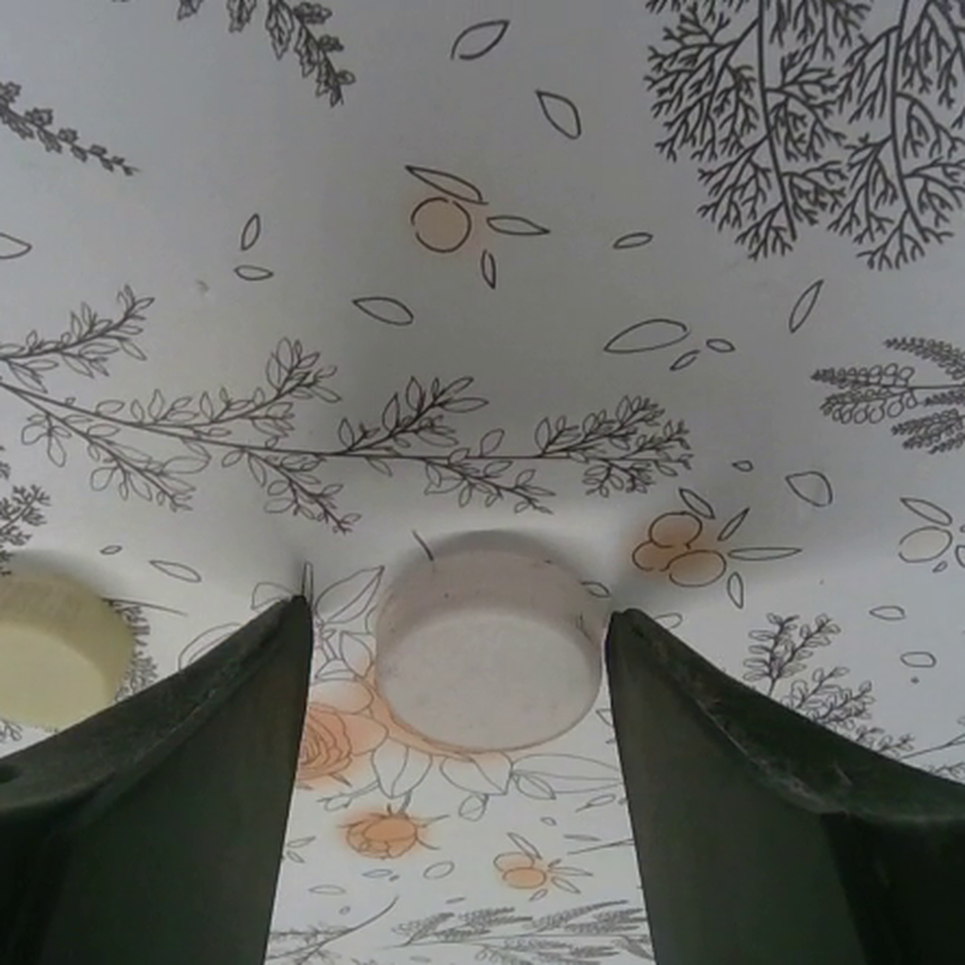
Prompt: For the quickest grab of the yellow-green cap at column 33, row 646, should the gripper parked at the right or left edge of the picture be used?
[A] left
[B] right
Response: A

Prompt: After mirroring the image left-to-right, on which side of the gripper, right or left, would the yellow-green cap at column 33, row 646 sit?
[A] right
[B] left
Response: A

